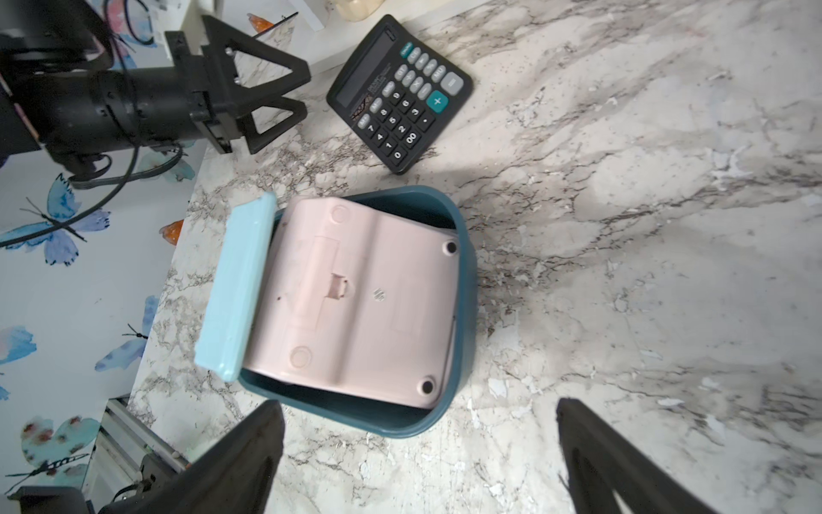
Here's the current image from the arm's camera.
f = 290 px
What planar move lines the claw up with the storage box near (465, 250), no forward motion? Round it. Say it as you would aloud. Three centimetres right, one centimetre up.
Project the fingertip-to-storage box near (465, 250) vector onto the approach axis: how long is it? Round it. Say it as you would aloud. Eleven centimetres.
